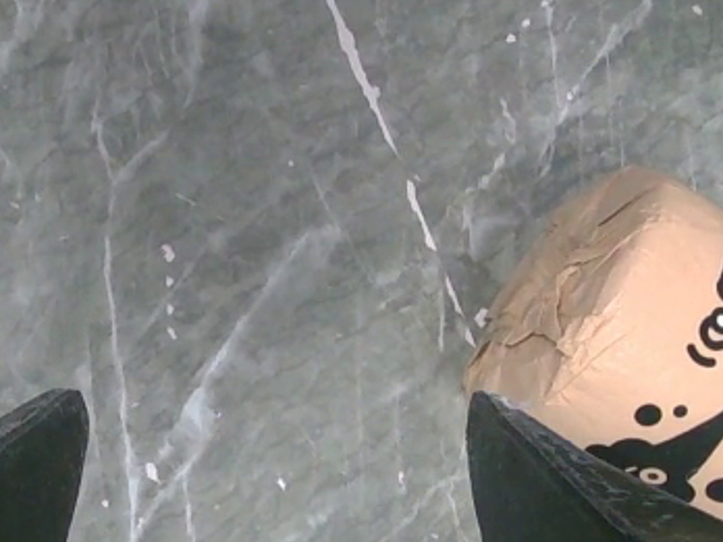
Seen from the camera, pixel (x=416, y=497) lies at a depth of 12.5 inches.
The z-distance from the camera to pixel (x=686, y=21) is 15.0 inches.
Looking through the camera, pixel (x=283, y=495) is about 12.0 inches away.
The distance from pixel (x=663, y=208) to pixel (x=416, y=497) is 5.6 inches.
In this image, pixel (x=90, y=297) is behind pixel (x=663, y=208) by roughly 1.8 inches.
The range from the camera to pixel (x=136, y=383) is 11.7 inches.
